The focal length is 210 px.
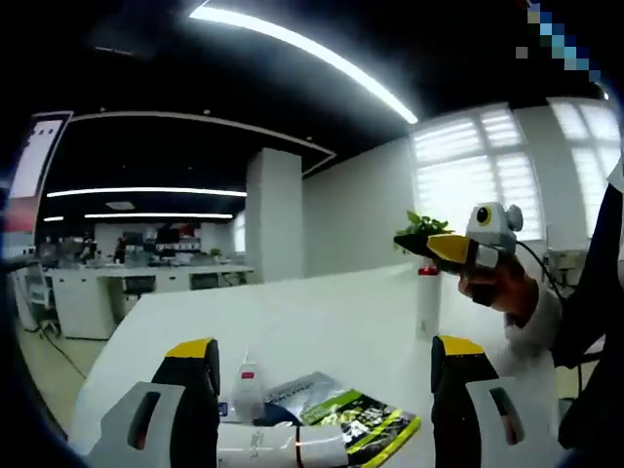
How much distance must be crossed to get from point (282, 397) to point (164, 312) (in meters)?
0.522

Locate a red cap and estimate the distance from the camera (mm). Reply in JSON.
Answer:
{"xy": [426, 270], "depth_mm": 323}

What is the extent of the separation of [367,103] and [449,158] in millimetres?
1334

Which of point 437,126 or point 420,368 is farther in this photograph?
point 437,126

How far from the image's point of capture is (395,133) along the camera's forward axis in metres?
2.799

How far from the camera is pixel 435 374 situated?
75mm

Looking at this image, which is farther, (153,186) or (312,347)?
(153,186)

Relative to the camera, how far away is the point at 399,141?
2762mm

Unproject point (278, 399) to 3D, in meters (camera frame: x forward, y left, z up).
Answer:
(0.187, 0.049, -0.176)

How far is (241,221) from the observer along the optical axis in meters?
5.226

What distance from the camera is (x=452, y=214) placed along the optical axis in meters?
2.227

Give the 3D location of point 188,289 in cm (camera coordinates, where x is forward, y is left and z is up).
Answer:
(194.8, 149.4, -48.0)

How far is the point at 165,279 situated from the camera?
5.968ft

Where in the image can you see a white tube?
(283,445)

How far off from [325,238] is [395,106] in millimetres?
2734

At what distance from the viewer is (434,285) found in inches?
12.19

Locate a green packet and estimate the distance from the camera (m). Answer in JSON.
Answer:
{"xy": [369, 421], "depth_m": 0.143}

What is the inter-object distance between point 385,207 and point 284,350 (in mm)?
2990

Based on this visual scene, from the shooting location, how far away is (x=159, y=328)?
355mm

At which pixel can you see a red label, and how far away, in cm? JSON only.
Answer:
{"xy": [248, 375], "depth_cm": 19.7}

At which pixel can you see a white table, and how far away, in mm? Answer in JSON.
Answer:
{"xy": [322, 312], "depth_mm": 561}

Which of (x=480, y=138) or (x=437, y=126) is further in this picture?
(x=437, y=126)

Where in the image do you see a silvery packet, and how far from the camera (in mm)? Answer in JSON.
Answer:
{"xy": [304, 388], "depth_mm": 212}
